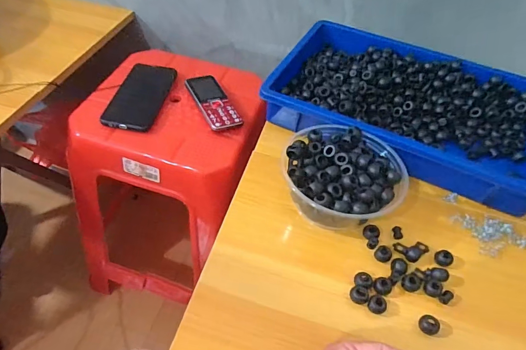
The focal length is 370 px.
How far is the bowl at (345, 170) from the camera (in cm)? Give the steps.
Opposite edges: (284, 176), (408, 176)
Real span across the view ~ 14.2 cm
Apparent span = 408 - 284 = 124 px
Depth = focal length * real span / apparent span = 370 * 14.2 / 124 = 42.4 cm
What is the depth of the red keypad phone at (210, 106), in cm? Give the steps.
Opposite edges: (197, 76), (230, 129)
Real span across the view ~ 10.0 cm
Apparent span = sqrt((230 - 197)**2 + (129 - 76)**2) = 62 px
Depth = focal length * real span / apparent span = 370 * 10.0 / 62 = 59.7 cm
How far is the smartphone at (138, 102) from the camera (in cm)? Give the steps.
Opposite edges: (156, 65), (122, 129)
Real span across the view ~ 11.7 cm
Apparent span = sqrt((156 - 122)**2 + (129 - 65)**2) = 72 px
Depth = focal length * real span / apparent span = 370 * 11.7 / 72 = 60.1 cm
